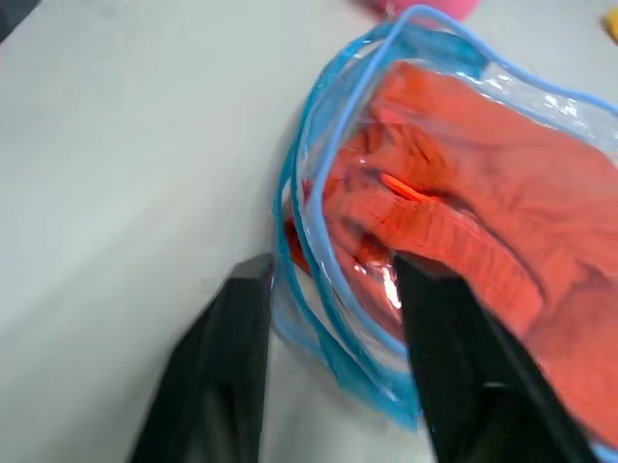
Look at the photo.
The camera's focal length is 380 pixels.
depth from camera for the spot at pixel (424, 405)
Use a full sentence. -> From the look of it, the spot at pixel (424, 405) is 7.6 centimetres from the camera.
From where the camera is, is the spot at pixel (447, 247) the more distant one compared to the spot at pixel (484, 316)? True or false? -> True
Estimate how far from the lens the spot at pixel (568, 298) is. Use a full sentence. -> From the viewpoint of this photo, the spot at pixel (568, 298) is 17.3 centimetres away.
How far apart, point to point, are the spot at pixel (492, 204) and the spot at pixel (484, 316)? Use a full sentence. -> The segment joining the spot at pixel (492, 204) and the spot at pixel (484, 316) has a length of 13.5 centimetres.
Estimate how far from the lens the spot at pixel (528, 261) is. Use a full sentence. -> The picture puts the spot at pixel (528, 261) at a depth of 17.6 centimetres.
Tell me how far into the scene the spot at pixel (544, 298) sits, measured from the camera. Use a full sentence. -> Seen from the camera, the spot at pixel (544, 298) lies at a depth of 17.0 centimetres.
